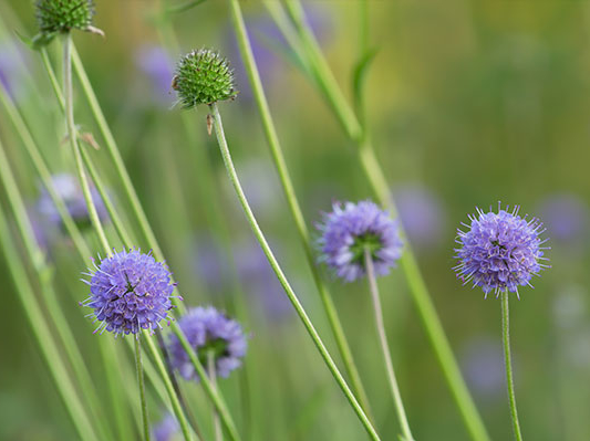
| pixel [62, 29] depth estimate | 30.2 cm. |
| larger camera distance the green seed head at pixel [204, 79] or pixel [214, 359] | Pixel [214, 359]. |
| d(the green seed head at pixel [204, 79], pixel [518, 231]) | 9.1 cm. |
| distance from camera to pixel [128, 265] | 28.9 cm. |
